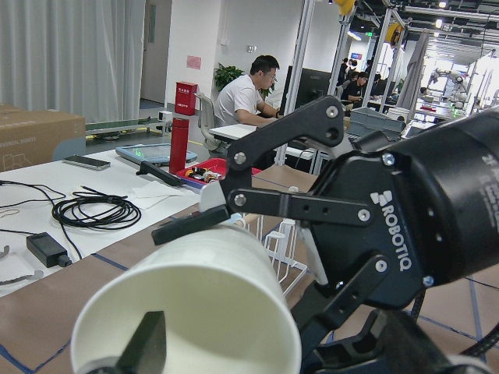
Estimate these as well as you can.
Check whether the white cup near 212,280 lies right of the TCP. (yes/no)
no

